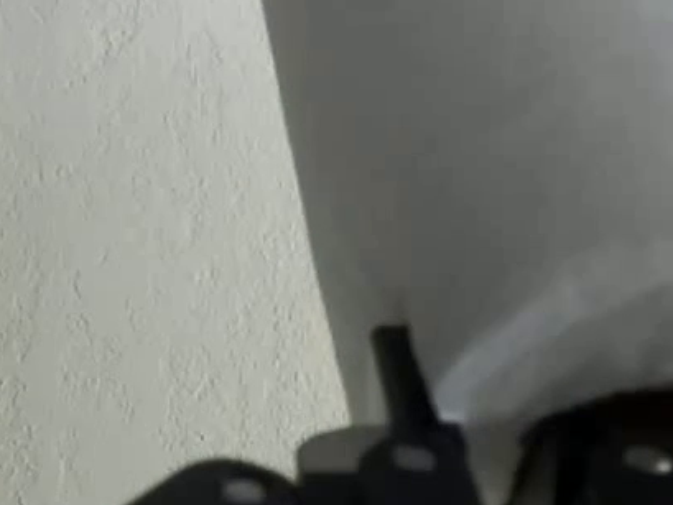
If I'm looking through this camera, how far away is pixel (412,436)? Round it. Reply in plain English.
Pixel (412,436) sits about 0.13 m away.
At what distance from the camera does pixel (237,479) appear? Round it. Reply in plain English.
0.12 m or so.
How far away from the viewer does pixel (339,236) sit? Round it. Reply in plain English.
About 0.16 m from the camera.
